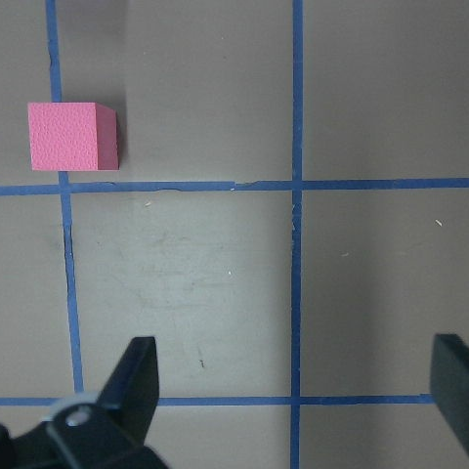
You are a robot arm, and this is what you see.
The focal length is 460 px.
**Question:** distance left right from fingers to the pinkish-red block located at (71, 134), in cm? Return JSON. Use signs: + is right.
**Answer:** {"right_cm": -18.6}

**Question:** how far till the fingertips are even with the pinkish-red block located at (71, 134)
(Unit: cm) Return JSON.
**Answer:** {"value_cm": 26.3}

